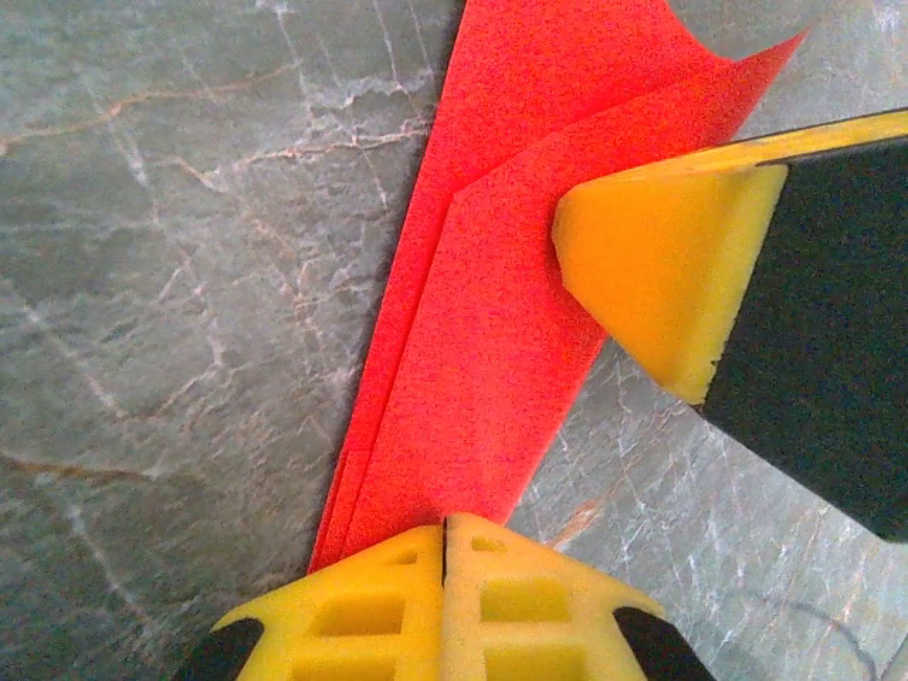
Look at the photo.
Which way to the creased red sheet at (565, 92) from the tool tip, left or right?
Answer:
Right.
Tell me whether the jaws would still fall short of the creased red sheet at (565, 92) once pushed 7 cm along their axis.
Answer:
no
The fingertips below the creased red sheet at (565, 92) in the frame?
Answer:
Yes.
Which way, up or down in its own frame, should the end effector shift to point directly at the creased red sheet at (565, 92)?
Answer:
Up.
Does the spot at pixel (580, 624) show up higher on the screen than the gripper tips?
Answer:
No.
